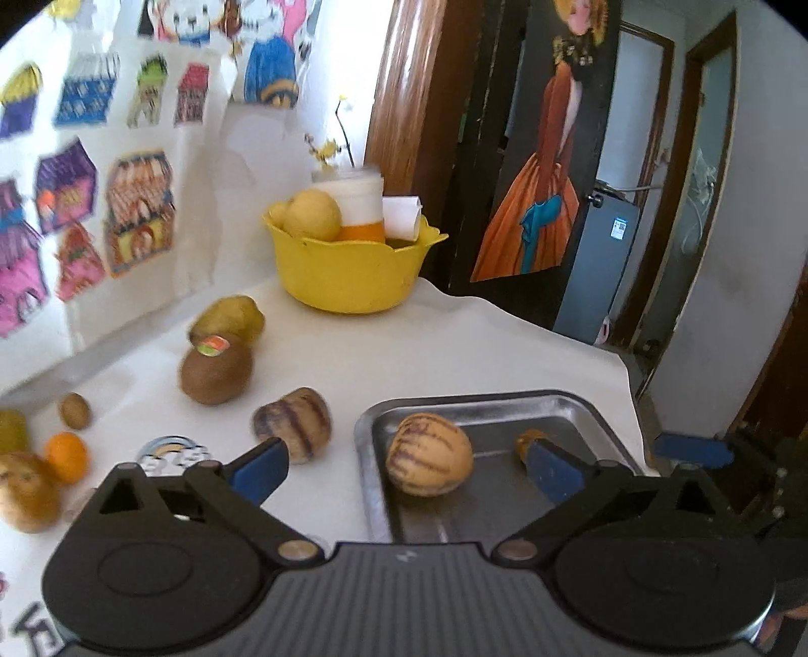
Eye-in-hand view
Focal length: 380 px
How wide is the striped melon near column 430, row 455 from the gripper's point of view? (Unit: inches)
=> The striped melon near column 430, row 455: about 2.0 in.
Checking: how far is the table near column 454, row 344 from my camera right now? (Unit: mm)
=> 405 mm.
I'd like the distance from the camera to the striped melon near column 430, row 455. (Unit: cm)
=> 20.4 cm.
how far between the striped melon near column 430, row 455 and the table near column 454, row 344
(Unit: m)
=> Roughly 0.215 m.
